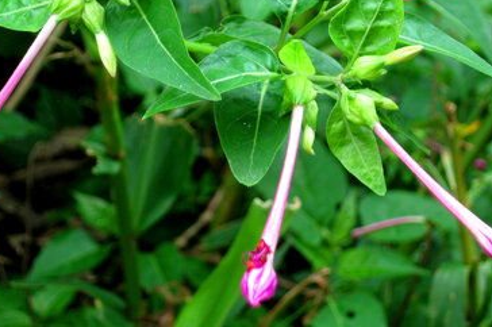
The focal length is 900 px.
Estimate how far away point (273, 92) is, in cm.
19.9
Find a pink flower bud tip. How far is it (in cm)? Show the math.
Location: (258, 274)
Edge pixels: (256, 306), (262, 239)
Span in pixels = √((262 - 256)² + (306 - 239)²) = 67 px
Physical span ≈ 1.3 cm
Distance from the camera = focal length × physical span / span in pixels = 900 × 1.3 / 67 = 17.5 cm
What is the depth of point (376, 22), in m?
0.195
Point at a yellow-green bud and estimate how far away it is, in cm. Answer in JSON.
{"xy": [106, 53], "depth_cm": 19.1}
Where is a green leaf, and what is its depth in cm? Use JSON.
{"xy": [154, 35], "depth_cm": 18.4}
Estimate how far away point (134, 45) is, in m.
0.186
